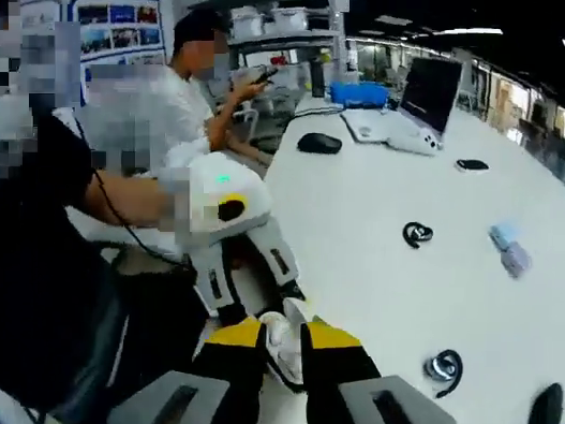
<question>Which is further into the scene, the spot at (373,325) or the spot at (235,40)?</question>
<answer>The spot at (235,40).</answer>
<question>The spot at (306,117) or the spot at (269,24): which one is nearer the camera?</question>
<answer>The spot at (306,117).</answer>
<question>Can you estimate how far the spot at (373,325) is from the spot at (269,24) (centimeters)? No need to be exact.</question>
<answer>236 centimeters.</answer>
